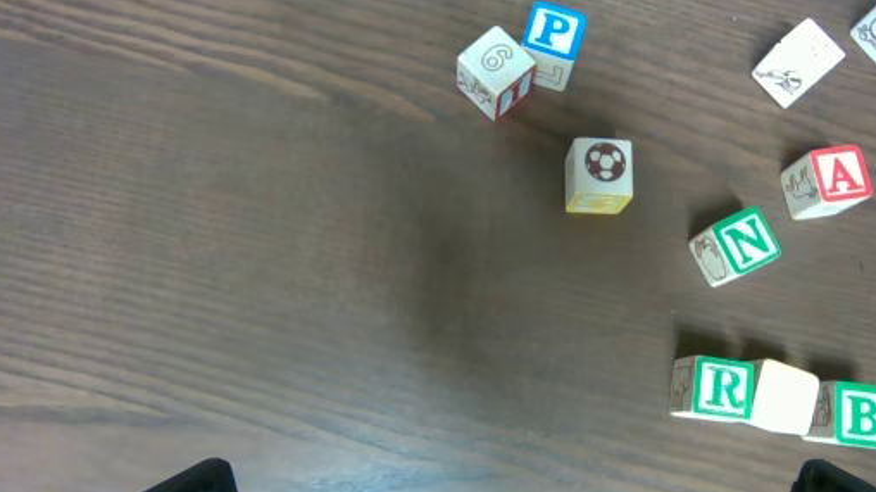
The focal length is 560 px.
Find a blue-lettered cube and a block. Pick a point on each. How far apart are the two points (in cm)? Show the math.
Blue-lettered cube: at (557, 25), depth ≈ 29.6 cm
Block: at (802, 59), depth ≈ 30.7 cm
Difference across the image ≈ 13.7 cm
Depth difference = 30.7 - 29.6 = 1.1 cm
Distance = √(difference across the image² + depth difference²) = √(13.7² + 1.1²) = 13.7 cm
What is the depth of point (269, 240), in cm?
29.3
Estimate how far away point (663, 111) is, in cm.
32.6
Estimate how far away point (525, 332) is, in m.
0.295
